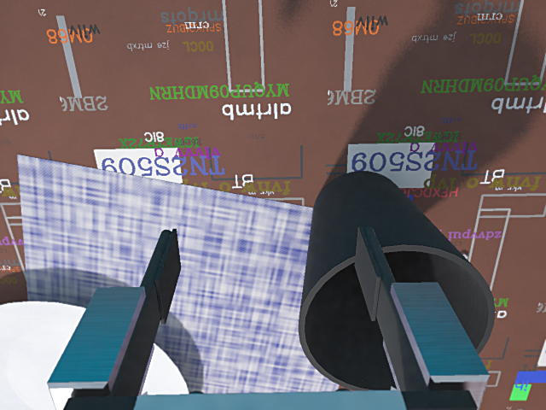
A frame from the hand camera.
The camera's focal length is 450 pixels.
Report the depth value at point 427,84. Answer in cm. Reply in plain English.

Measured from the camera, point 427,84 is 27.0 centimeters away.

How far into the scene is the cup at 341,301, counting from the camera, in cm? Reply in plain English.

The estimated depth of the cup at 341,301 from the camera is 27.4 centimeters.

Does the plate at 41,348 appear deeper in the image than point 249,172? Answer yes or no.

Yes

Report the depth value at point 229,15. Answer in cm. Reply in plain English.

The z-distance from the camera to point 229,15 is 25.4 centimeters.

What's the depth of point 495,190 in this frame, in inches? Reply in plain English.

Point 495,190 appears at a camera distance of 11.8 inches.

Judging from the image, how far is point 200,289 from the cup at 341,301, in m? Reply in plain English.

The Euclidean distance from point 200,289 to the cup at 341,301 measures 0.118 meters.

